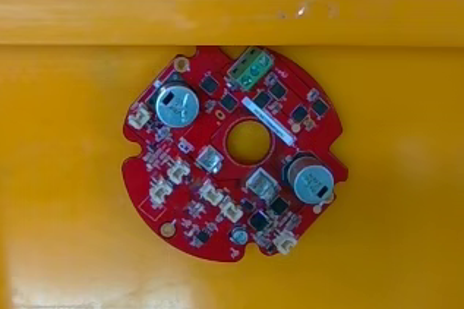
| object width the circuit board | 9.1 centimeters |
